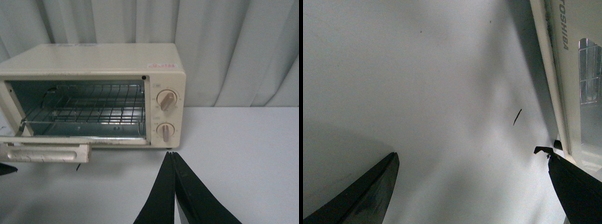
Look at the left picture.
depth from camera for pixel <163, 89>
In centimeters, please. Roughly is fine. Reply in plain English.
Pixel <163, 89> sits 33 centimeters from the camera.
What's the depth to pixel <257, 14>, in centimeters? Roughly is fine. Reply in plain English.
The estimated depth of pixel <257, 14> from the camera is 41 centimeters.
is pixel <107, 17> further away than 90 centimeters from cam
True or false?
false
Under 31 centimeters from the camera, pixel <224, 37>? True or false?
false
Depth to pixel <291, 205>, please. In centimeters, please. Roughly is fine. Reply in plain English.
From the lens, pixel <291, 205> is about 33 centimeters away.
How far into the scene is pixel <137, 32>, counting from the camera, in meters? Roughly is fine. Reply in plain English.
The camera sees pixel <137, 32> at a depth of 0.46 meters.
